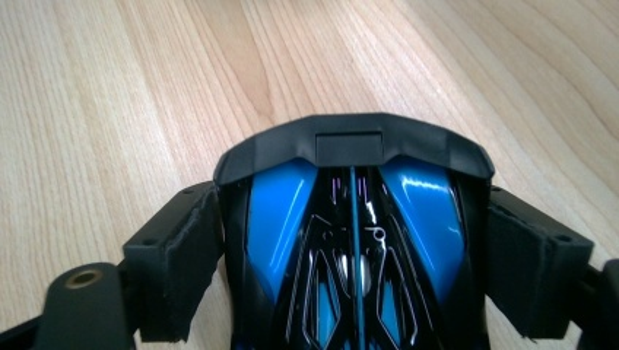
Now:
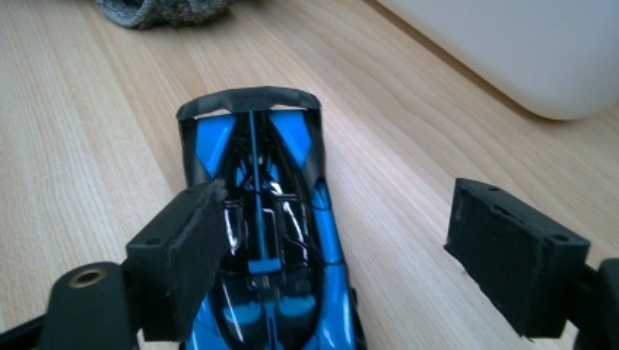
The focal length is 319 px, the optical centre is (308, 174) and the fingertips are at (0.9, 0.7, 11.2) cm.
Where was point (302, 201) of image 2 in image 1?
out of view
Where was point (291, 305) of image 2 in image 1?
out of view
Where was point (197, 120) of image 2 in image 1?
[252, 176]
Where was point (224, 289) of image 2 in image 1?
out of view
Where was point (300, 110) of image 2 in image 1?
[443, 167]
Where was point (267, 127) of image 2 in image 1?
[376, 195]
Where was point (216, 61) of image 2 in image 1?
[285, 26]
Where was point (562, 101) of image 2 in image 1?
out of view
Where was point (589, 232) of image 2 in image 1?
out of view
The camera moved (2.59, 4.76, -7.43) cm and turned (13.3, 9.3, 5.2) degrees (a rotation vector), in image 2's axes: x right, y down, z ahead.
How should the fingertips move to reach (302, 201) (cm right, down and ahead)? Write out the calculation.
In image 1: out of view, so can't triangulate
Depth by eye ~ 13.8 cm
Right of the camera = (x - centre x) * depth / focal length = (302 - 308) * 13.8 / 319 = -0.3 cm
Down from the camera = (y - centre y) * depth / focal length = (201 - 174) * 13.8 / 319 = 1.2 cm
Offset = (right, down, depth) - fingertips = (-0.3, 1.2, 13.8) - (0.9, 0.7, 11.2) = (-1.2, 0.5, 2.6) cm
Would the fingertips close on that exact spot? no
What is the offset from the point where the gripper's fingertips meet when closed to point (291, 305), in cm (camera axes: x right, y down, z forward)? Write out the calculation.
In image 1: out of view, so can't triangulate
Depth by eye ~ 11.9 cm
Right of the camera = (x - centre x) * depth / focal length = (291 - 308) * 11.9 / 319 = -0.6 cm
Down from the camera = (y - centre y) * depth / focal length = (305 - 174) * 11.9 / 319 = 4.9 cm
Offset = (right, down, depth) - fingertips = (-0.6, 4.9, 11.9) - (0.9, 0.7, 11.2) = (-1.5, 4.2, 0.7) cm
Would the fingertips close on that exact spot? no
